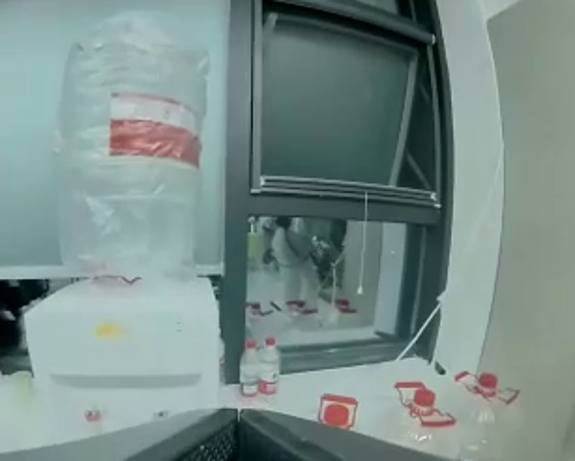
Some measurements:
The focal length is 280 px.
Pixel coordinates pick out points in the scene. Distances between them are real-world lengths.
line length pixel (456, 120) to pixel (366, 203)	600 mm
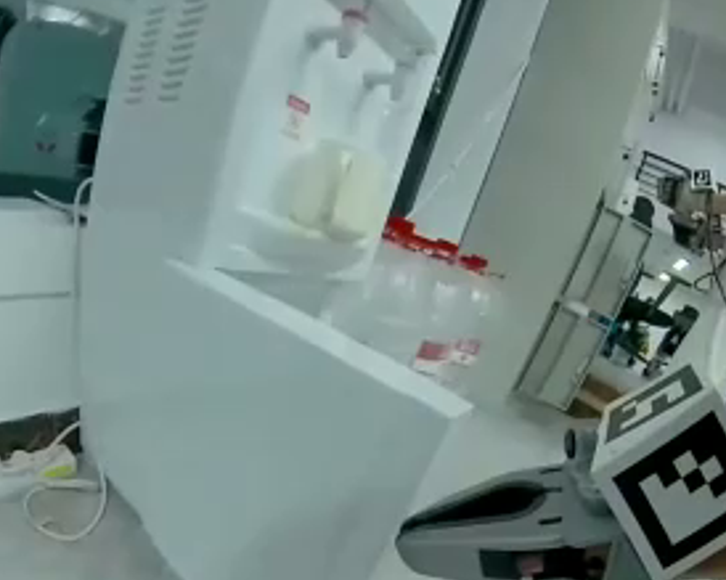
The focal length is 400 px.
line length pixel (563, 144) to pixel (706, 409)	1572 mm
